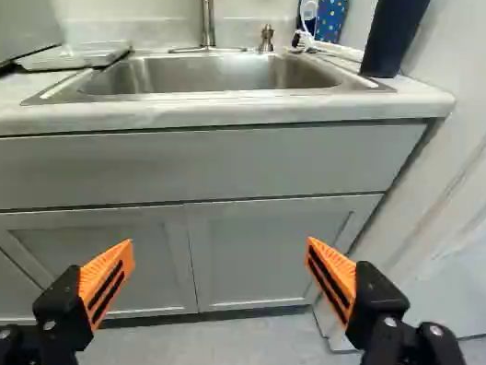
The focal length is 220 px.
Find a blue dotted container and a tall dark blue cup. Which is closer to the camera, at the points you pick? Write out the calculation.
Blue dotted container: at (331, 18), depth: about 63.0 cm
Tall dark blue cup: at (399, 22), depth: about 37.7 cm
Comparison: 37.7 < 63.0
Closer to the camera: tall dark blue cup
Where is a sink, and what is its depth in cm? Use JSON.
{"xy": [209, 75], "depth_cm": 72.5}
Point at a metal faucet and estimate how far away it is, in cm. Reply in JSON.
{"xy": [206, 10], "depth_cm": 65.2}
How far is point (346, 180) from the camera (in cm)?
46.2
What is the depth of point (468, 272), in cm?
45.0
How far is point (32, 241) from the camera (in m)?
0.521
